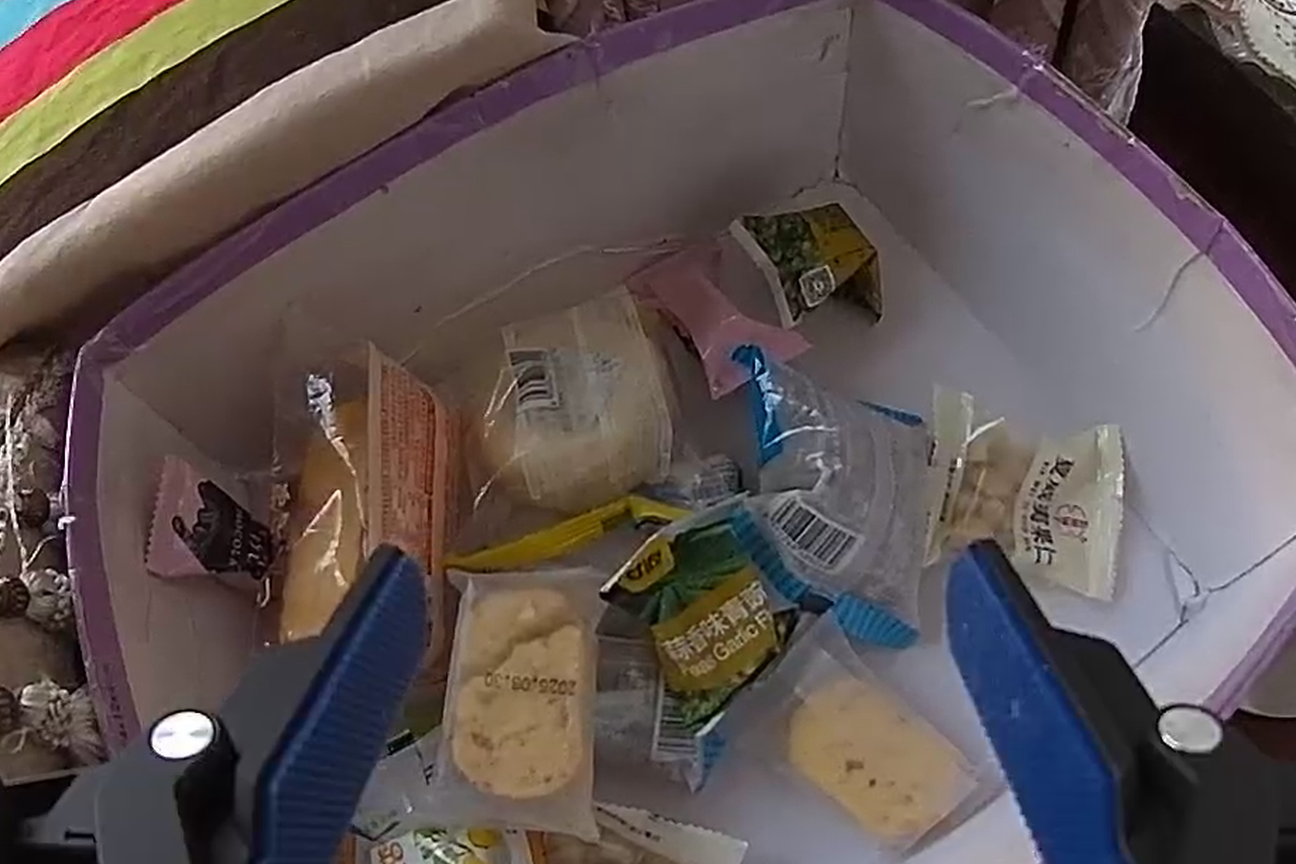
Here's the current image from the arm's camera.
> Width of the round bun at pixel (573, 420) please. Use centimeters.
Somewhere near 6.2 centimeters.
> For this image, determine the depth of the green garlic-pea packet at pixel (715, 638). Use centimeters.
I'd estimate 24.0 centimeters.
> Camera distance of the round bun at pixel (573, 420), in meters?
Maybe 0.269 meters.
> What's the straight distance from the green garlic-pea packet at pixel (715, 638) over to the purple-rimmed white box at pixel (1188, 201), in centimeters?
Roughly 18.6 centimeters in a straight line.
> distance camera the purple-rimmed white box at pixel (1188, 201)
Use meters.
Somewhere near 0.218 meters.
